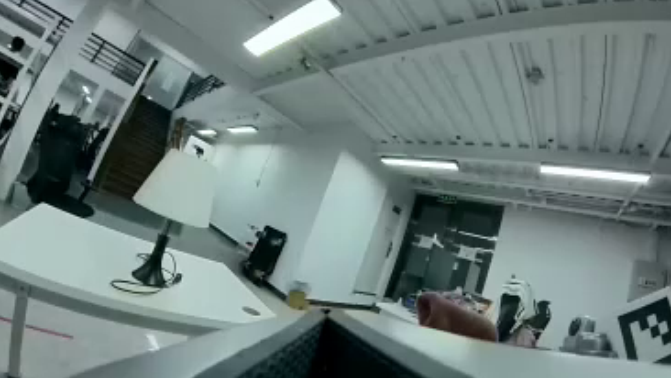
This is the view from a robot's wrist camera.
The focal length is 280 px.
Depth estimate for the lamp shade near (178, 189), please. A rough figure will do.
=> 65 cm
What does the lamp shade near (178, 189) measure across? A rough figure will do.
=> 17 cm
